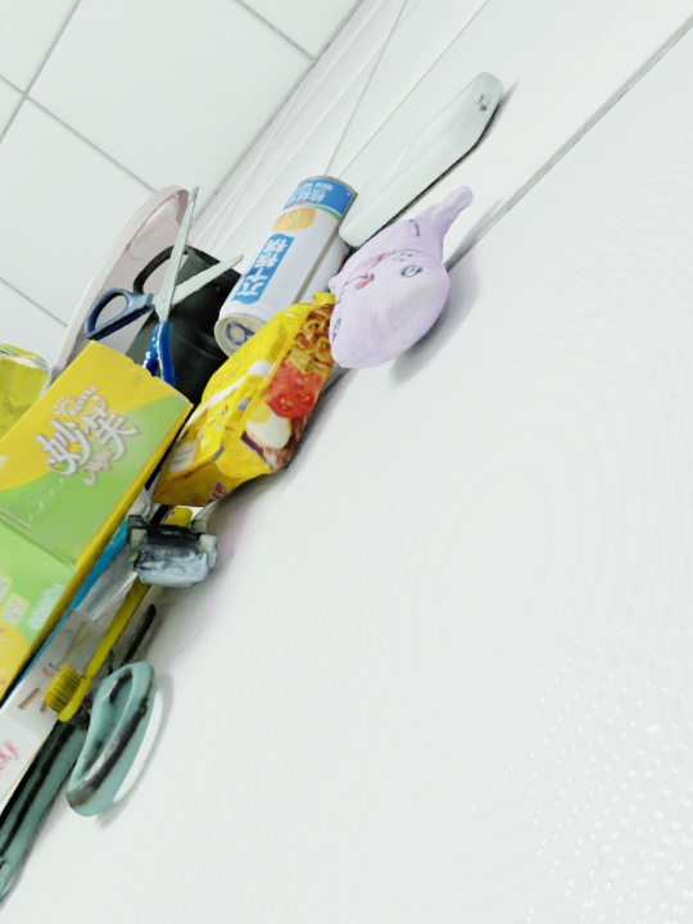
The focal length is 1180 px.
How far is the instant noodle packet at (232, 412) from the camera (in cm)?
62.8
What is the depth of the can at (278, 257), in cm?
76.2
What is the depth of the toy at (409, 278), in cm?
52.1
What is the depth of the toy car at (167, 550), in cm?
59.3
